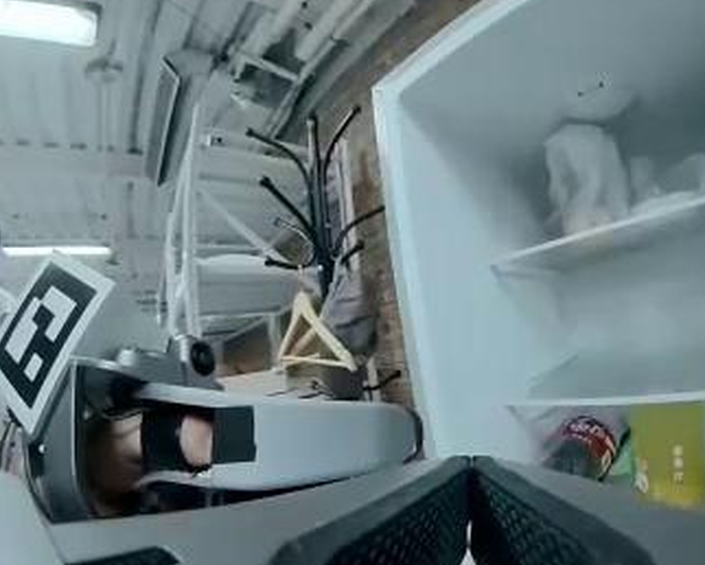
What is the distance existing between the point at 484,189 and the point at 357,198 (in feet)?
3.294

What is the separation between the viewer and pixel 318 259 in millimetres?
831

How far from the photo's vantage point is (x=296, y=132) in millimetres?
2068

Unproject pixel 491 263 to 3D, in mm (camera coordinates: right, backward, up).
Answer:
(197, -449, 28)

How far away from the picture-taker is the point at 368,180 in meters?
1.389

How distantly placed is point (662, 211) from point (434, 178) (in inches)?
11.34

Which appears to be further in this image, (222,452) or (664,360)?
(664,360)

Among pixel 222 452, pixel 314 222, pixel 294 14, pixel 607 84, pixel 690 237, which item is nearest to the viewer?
pixel 222 452

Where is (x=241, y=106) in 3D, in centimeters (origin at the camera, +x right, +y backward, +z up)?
(-54.7, -150.3, 79.5)

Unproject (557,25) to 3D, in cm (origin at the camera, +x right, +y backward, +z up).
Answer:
(19.7, -26.0, 28.9)

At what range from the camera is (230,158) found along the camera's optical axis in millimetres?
1265

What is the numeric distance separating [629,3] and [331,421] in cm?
44.9

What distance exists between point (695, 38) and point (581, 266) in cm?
46.5

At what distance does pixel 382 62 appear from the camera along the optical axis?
138.0cm

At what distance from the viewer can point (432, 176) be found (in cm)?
42.5

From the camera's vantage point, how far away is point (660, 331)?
42.5cm

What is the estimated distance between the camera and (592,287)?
54.4 cm

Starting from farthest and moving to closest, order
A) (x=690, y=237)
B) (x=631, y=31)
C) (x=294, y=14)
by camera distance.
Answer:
(x=294, y=14) > (x=690, y=237) > (x=631, y=31)

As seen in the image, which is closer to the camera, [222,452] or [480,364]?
[222,452]

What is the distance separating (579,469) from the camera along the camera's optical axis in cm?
32.6

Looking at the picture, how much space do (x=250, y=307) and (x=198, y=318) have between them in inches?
33.98

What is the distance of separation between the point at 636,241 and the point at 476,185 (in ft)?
0.948

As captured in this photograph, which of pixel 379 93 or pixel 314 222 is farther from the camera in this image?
pixel 314 222
